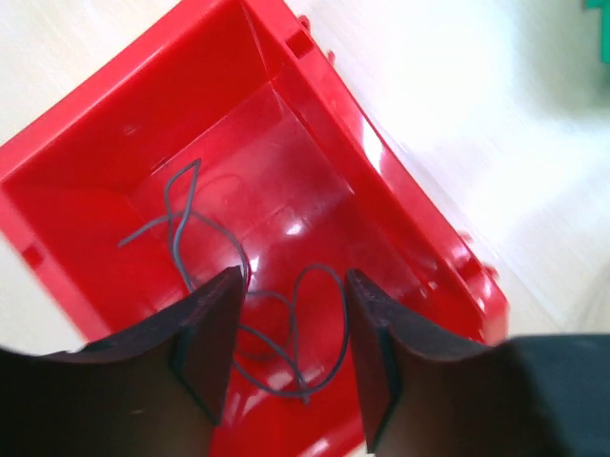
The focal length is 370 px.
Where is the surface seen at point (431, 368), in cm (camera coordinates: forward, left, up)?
(4.6, -1.5, -1.7)

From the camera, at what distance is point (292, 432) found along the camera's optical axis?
170 millimetres

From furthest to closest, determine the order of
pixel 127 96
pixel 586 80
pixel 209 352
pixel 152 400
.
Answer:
pixel 586 80 > pixel 127 96 > pixel 209 352 > pixel 152 400

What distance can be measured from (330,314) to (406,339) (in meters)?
0.123

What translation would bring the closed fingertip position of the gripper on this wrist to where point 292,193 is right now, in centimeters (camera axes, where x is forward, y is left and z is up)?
(4.4, 0.2, 3.7)

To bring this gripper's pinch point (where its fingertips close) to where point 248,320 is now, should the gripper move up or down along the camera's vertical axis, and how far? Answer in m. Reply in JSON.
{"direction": "down", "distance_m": 0.030}

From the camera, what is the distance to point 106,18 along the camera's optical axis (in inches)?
7.59

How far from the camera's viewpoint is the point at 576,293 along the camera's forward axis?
19.6 cm

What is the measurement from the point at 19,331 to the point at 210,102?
167 millimetres

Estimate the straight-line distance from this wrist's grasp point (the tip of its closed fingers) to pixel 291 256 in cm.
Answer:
4.6

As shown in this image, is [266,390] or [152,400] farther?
[266,390]

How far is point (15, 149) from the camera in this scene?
11.9cm

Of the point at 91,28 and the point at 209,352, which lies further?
the point at 91,28

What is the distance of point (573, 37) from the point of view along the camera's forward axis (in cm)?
18.8

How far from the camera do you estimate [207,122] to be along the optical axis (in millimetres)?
183

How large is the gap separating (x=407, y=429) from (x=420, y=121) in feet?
0.533

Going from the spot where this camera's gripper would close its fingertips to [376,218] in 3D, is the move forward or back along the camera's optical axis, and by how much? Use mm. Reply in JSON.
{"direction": "forward", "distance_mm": 39}

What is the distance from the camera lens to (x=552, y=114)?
19.0 cm

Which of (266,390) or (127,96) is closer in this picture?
(127,96)

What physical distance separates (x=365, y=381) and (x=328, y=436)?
79mm

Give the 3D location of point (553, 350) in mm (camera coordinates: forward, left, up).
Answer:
(33, -22, -11)

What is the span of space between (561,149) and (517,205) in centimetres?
3.7

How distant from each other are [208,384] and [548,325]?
0.184 metres

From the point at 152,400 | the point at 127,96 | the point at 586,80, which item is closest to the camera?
the point at 152,400

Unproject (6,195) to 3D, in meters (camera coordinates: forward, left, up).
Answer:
(0.120, 0.098, 0.012)

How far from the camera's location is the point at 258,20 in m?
0.117

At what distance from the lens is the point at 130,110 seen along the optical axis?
0.130 meters
